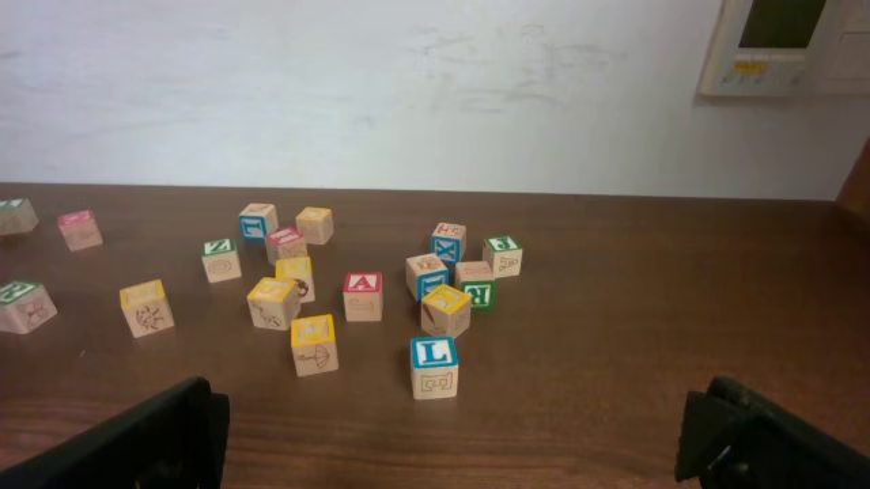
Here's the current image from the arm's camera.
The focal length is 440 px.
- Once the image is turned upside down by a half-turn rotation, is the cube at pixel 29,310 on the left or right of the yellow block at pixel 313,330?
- Right.
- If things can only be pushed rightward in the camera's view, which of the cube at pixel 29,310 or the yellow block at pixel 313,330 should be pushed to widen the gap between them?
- The yellow block.
